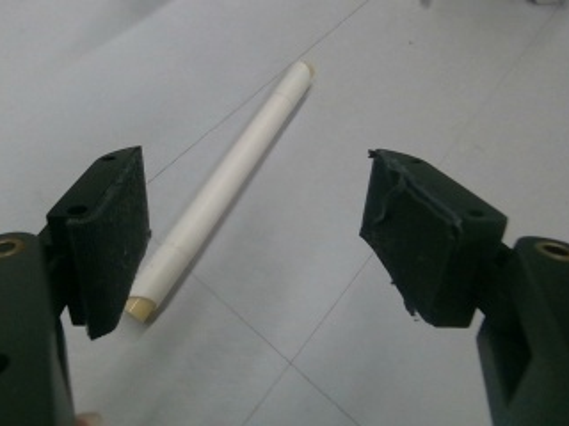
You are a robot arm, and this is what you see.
> How far is the white stick-like marker from where the picture was taken, in cm? Just the number.
16.5
> Set the gripper width for the white stick-like marker: how wide is it, in cm? Just the number.
1.2
